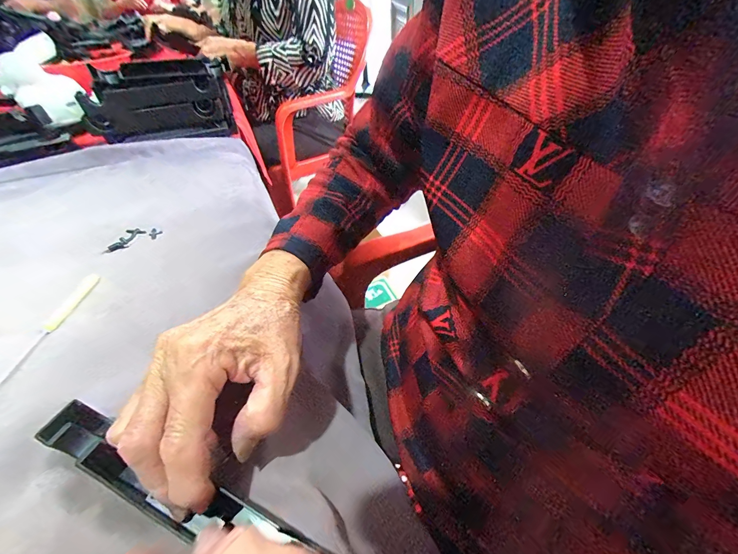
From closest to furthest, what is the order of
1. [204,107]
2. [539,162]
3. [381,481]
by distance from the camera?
[539,162] < [381,481] < [204,107]

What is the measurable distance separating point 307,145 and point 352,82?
0.768 feet

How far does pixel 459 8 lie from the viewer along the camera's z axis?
0.18 m

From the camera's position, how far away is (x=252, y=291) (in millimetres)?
213

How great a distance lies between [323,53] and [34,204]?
682 millimetres

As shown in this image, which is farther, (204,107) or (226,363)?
(204,107)

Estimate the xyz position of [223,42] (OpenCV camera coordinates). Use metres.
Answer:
(-0.364, -0.587, 0.790)

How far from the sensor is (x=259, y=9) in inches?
29.94

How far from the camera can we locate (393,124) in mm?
278

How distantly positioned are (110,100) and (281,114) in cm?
41.0

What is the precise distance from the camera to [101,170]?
0.46 metres

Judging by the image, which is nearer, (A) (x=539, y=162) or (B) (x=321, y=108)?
(A) (x=539, y=162)

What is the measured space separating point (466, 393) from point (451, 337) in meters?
0.04

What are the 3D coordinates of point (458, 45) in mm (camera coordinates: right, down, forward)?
(53, -135, 184)

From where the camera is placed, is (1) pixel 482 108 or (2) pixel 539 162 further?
(1) pixel 482 108

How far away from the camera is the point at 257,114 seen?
3.031 feet

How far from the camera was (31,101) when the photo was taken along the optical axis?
58.1 cm

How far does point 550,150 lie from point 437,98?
86 mm

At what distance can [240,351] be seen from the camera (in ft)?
0.58

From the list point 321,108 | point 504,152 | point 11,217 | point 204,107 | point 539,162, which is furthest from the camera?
point 321,108

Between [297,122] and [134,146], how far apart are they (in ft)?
1.57

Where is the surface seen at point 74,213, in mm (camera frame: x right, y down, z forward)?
(-384, -82, 410)

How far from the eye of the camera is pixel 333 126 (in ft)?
3.19
